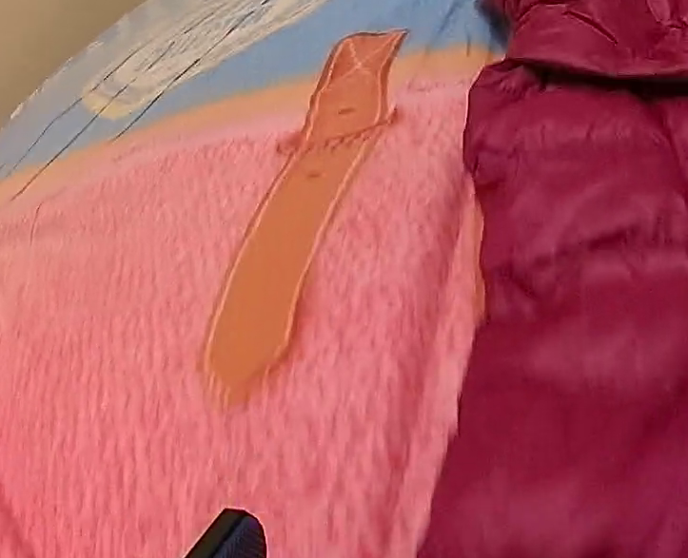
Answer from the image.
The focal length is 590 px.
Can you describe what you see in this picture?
I see an orange strap-like shape on a pink, blue and orange fabric surface, with a puffy magenta quilted item beside it and a dark gripper tip at the bottom edge.
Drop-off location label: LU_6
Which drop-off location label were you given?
The drop-off location label I was given is LU_6.
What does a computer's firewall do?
A firewall monitors network traffic and blocks connections that aren't allowed.
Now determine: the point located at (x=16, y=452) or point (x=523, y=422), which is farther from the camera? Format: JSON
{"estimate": "point located at (x=16, y=452)"}
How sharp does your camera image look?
Somewhat soft and blurry
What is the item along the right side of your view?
It is a magenta quilted item that looks like a puffer jacket.
